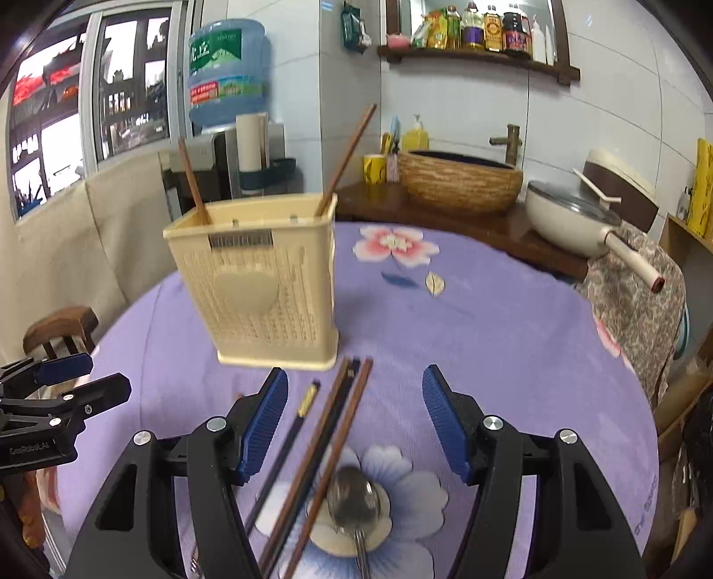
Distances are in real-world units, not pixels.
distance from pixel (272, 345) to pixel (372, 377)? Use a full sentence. A straight line from pixel (272, 345) to pixel (372, 377) would be 102 mm long.
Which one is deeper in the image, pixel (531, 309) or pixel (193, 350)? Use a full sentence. Comparing pixel (531, 309) and pixel (193, 350), the more distant object is pixel (531, 309).
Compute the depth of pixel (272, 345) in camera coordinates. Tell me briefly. Pixel (272, 345) appears at a camera distance of 252 mm.
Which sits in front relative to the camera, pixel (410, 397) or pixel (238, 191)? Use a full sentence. Of pixel (238, 191) and pixel (410, 397), the one nearer the lens is pixel (410, 397).
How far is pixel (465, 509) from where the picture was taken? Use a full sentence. From the viewpoint of this photo, pixel (465, 509) is 146 mm away.
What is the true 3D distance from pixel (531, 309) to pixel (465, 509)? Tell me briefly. Between pixel (531, 309) and pixel (465, 509), the distance is 283 mm.
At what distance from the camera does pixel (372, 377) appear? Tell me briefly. Pixel (372, 377) lies at roughly 260 mm from the camera.
